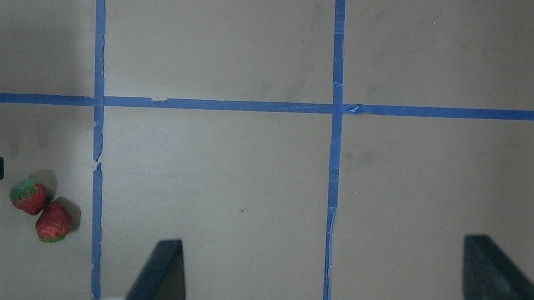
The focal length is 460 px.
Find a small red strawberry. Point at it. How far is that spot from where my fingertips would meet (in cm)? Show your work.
Where the fingertips would meet: at (320, 248), depth ≈ 16.0 cm
Small red strawberry: at (28, 195), depth ≈ 46.4 cm
Forward = object depth - fingertip depth = 46.4 - 16.0 = 30.4 cm
Right of the fingertips ≈ -27.3 cm
Down from the fingertips ≈ 5.6 cm
Total distance = √(forward² + right² + down²) = √(30.4² + (-27.3)² + 5.6²) = 41.2 cm
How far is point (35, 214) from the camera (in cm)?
47.3
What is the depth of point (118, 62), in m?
0.470
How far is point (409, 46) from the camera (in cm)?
46.2
